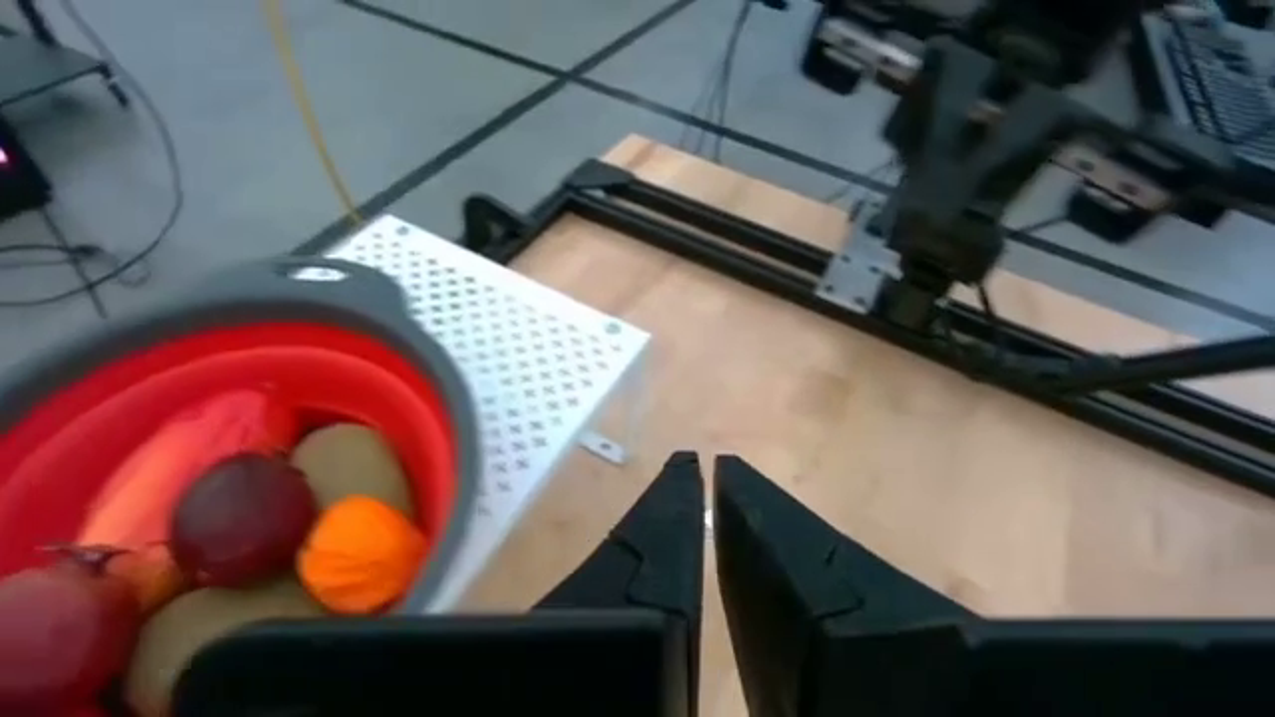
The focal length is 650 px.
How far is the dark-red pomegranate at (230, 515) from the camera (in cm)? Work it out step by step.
True size: about 4.2 cm
Edges: (186, 493), (297, 550)
Size in pixels = sqrt((297 - 186)^2 + (550 - 493)^2) = 125 px
Distance = focal length * true size / size in pixels = 650 * 4.2 / 125 = 21.8 cm
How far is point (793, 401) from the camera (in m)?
0.559
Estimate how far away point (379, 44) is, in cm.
292.9
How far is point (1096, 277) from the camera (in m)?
2.166
